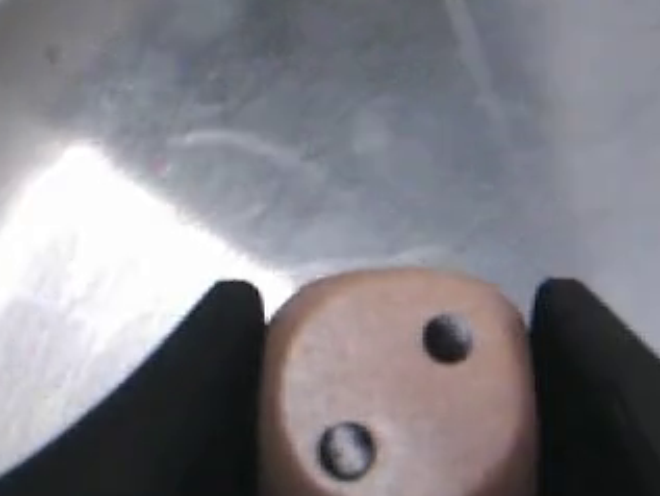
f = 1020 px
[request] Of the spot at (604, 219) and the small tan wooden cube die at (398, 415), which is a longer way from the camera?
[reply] The spot at (604, 219) sits farther back.
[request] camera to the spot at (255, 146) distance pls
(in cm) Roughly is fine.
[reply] Estimated at 18 cm.
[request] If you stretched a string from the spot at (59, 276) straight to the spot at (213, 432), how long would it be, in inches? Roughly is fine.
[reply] roughly 3 in
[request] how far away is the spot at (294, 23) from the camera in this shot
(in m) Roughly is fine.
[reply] Roughly 0.18 m.
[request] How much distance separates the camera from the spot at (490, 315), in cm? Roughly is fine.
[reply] It's roughly 11 cm from the lens.
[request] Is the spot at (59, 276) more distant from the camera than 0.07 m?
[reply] yes
